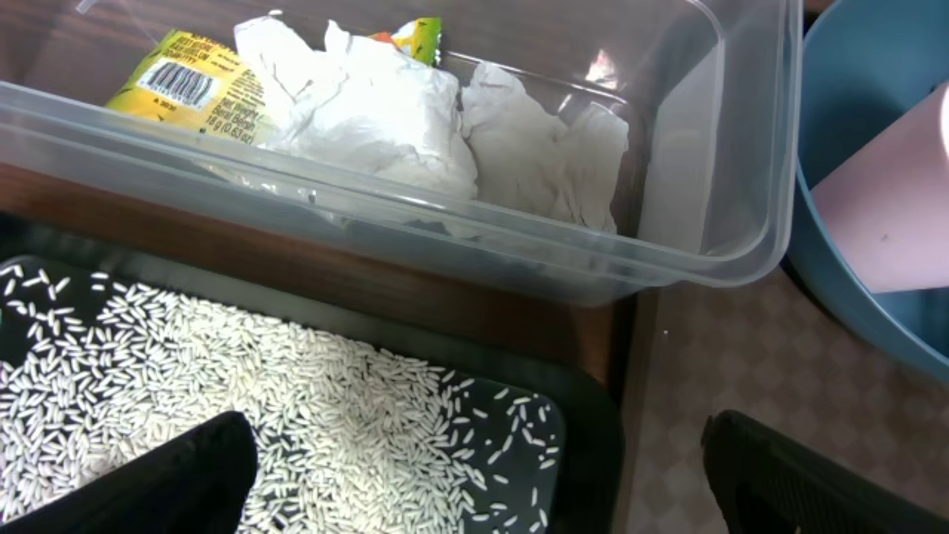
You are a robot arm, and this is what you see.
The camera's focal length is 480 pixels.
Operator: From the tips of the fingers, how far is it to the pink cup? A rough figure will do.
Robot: 18 centimeters.
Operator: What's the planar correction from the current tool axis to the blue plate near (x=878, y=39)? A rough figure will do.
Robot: Right 21 centimeters; up 7 centimeters.
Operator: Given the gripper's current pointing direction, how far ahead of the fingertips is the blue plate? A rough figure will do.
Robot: 20 centimeters.
